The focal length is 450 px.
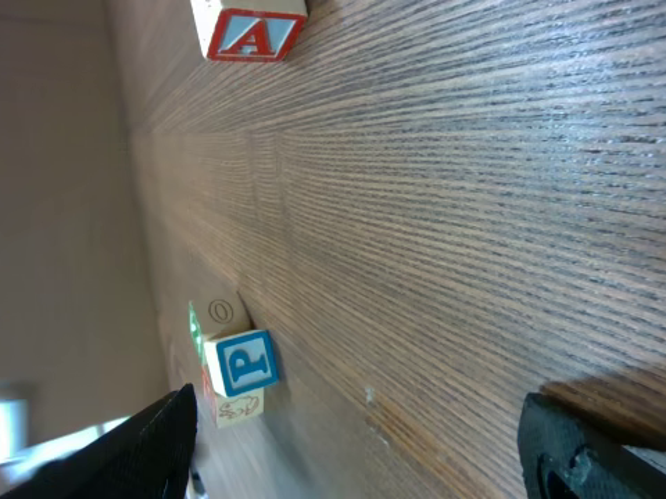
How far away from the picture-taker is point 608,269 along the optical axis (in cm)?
7.3

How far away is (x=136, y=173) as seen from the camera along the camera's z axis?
2.150 feet

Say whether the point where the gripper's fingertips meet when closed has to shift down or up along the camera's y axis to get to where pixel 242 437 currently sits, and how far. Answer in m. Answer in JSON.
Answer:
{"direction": "down", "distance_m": 0.113}

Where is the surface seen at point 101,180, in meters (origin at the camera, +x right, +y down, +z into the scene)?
(-0.350, -0.105, 0.705)

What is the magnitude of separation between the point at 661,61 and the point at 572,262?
34mm

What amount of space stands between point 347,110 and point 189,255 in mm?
312

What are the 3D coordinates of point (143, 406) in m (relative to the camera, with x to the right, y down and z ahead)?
(-0.322, 0.269, 0.786)

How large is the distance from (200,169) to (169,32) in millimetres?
103

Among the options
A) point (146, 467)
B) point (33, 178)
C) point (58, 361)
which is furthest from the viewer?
point (58, 361)

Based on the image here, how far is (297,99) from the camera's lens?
0.17 m

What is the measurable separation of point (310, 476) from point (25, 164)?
2.130ft

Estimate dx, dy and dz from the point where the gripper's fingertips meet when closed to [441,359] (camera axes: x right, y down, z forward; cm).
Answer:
(2.3, -0.6, 2.2)

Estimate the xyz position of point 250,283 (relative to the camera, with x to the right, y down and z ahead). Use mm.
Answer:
(-47, 19, 260)

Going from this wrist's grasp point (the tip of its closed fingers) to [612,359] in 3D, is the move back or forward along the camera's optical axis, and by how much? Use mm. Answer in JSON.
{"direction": "back", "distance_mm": 20}

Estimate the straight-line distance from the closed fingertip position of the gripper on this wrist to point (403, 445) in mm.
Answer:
58

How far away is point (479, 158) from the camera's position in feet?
0.31

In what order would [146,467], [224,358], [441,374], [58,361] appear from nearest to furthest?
[146,467]
[441,374]
[224,358]
[58,361]

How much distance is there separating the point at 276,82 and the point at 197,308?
15.2 centimetres

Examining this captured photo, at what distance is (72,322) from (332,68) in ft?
2.37

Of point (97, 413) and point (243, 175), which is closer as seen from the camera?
point (243, 175)

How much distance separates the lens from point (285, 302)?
8.44 inches

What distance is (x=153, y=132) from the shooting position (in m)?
0.47

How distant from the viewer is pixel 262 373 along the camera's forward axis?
23.8cm

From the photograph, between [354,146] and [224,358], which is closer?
[354,146]

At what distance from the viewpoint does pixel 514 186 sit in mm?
87

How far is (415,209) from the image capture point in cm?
11.5

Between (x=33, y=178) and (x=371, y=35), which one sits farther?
(x=33, y=178)
